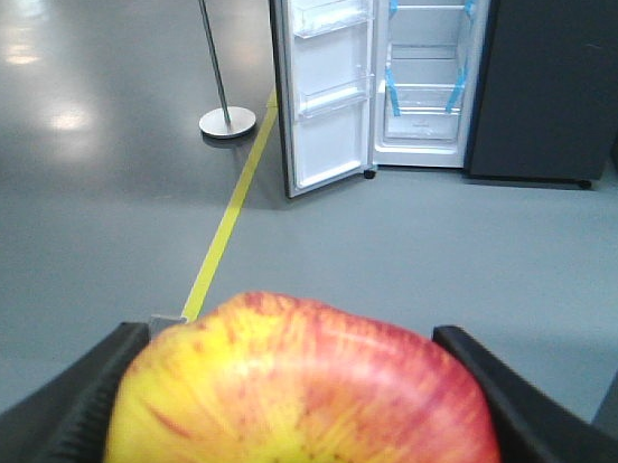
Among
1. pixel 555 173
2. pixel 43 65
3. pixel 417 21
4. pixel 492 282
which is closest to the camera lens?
pixel 492 282

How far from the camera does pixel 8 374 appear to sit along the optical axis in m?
1.565

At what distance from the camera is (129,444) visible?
83mm

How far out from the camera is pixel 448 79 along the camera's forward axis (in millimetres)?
2319

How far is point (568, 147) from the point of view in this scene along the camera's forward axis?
6.571 feet

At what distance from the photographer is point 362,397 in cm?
8.5

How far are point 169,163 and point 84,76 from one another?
1193 millimetres

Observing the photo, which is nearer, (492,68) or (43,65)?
(492,68)

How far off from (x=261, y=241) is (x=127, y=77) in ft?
5.600

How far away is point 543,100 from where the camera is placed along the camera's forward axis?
1906 mm

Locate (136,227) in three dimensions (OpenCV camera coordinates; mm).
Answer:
(-649, -15, 2055)

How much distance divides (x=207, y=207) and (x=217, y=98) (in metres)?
0.943

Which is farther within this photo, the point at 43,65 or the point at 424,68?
the point at 43,65

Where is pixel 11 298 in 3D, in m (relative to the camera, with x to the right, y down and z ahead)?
(-0.976, 0.219, 1.802)

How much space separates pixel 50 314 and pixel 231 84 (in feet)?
5.571

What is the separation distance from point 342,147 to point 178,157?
79.7 cm

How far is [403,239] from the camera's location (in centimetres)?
193.0

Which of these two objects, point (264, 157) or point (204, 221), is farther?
point (264, 157)

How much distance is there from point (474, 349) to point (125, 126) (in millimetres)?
2783

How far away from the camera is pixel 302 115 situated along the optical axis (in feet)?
6.031

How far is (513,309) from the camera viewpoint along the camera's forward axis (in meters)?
1.673

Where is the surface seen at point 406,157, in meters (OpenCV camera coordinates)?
(0.391, -0.299, 2.224)

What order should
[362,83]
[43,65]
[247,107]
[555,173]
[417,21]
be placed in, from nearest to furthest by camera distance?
[362,83] → [555,173] → [417,21] → [247,107] → [43,65]
